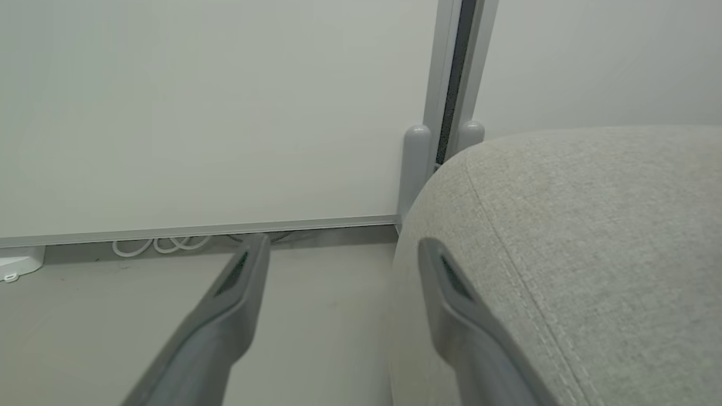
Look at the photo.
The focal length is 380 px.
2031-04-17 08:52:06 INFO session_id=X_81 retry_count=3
For the small white box seen at (9, 263) and the spot at (497, 285), which is farther from the camera?
Answer: The small white box seen at (9, 263) sits farther back.
How far apart, point to point, are the small white box seen at (9, 263) and the seat seen at (627, 262)?
Answer: I'd say 839 mm.
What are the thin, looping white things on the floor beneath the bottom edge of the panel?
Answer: They look like a coiled white cable.
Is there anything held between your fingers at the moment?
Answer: No, nothing is held.
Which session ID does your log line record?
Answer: X_81
Is the pale partition panel seen at (164, 92) or the seat seen at (627, 262) the nearer one?
Answer: The seat is in front.
The spot at (561, 274) — depth?
Answer: Depth: 177 mm.
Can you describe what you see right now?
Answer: I see my two grey gripper fingers over a pale floor, with a rounded, fabric-covered piece of furniture on the right and white panels behind.
